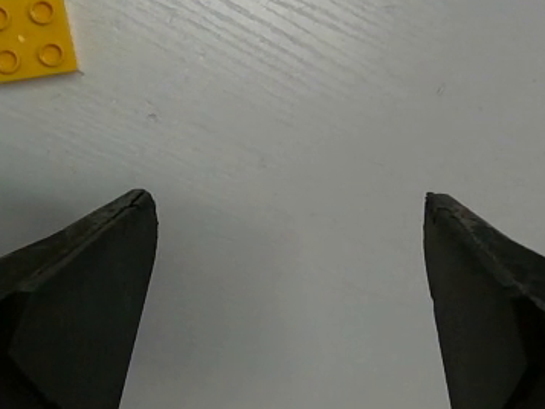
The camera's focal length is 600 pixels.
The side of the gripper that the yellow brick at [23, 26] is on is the left.
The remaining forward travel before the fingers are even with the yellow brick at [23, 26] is 9.0 cm.
